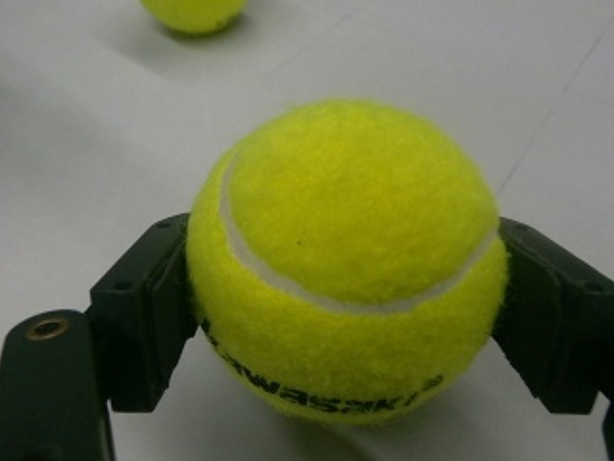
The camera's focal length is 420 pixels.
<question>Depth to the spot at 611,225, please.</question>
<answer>Estimated at 14.7 cm.</answer>
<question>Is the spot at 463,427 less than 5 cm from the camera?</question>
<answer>Nope</answer>
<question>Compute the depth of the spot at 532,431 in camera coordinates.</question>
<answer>10.9 cm from the camera.</answer>
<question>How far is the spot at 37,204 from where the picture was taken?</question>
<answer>It's about 15.9 cm away.</answer>
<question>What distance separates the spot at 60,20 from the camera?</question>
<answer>24.6 cm from the camera.</answer>
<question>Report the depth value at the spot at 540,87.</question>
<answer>That's 19.5 cm.</answer>
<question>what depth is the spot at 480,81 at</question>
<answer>The camera is 19.9 cm from the spot at 480,81.</answer>
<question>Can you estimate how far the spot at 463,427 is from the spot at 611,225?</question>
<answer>Around 9.3 cm, point to point.</answer>
